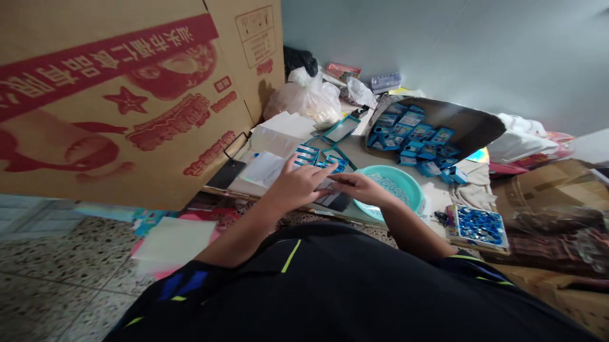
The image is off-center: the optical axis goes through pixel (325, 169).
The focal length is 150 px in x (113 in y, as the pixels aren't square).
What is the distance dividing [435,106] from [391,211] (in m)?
0.750

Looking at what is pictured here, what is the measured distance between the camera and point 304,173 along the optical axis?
0.925 feet

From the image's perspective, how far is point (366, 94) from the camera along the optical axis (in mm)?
918

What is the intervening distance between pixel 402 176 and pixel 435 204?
0.305 meters

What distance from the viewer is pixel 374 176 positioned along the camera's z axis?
2.407 feet

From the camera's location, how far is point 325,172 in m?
0.286

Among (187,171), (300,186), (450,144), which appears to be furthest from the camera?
(450,144)

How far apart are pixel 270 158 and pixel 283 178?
0.220 ft

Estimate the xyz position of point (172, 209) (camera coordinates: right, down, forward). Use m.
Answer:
(-0.521, 0.180, 0.517)

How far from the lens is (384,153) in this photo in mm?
879

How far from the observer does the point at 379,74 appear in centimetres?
99.1

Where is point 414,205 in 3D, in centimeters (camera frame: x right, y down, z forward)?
(36.5, 19.7, 61.6)

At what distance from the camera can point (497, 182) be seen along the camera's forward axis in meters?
1.404

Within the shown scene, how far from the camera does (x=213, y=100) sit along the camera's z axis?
18.33 inches

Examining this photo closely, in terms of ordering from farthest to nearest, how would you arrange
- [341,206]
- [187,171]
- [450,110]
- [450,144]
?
[450,144] > [450,110] > [187,171] > [341,206]

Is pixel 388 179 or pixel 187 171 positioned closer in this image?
pixel 187 171

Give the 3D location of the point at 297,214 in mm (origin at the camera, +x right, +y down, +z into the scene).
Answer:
(-243, 517, 1315)

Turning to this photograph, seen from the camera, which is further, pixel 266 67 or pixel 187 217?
pixel 187 217

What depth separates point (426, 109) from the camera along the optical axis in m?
0.713

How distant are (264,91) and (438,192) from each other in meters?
1.085

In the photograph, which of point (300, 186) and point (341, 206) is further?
point (341, 206)

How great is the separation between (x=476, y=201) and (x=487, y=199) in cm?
9.8

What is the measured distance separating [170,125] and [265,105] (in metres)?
0.461
